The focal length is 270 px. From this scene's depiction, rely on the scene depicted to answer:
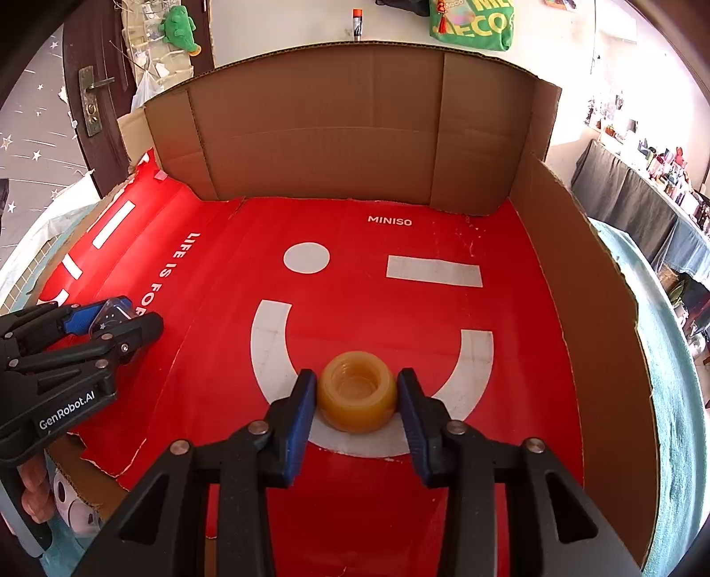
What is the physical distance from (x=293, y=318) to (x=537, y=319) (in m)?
0.140

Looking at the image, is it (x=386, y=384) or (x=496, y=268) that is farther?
(x=496, y=268)

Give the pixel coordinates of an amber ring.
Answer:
(357, 397)

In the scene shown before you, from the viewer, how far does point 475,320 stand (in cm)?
15.1

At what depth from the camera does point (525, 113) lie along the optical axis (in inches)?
5.05

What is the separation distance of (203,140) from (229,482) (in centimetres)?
26.9

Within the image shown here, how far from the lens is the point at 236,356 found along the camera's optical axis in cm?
13.7

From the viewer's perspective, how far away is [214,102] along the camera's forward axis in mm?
159

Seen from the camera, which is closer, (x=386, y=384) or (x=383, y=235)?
(x=386, y=384)

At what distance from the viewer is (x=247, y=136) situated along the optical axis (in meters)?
0.188

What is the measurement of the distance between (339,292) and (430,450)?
11.5cm

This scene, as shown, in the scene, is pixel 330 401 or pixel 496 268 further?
pixel 496 268

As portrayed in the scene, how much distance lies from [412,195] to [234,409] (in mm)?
202

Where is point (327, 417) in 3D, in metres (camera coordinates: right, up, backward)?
(-0.012, -0.048, -0.112)

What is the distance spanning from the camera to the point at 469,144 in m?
0.163

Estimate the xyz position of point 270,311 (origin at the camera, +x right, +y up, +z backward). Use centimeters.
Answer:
(-5.0, -0.2, -15.5)

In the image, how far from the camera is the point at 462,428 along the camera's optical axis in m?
0.072

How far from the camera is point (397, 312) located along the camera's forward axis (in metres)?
0.157
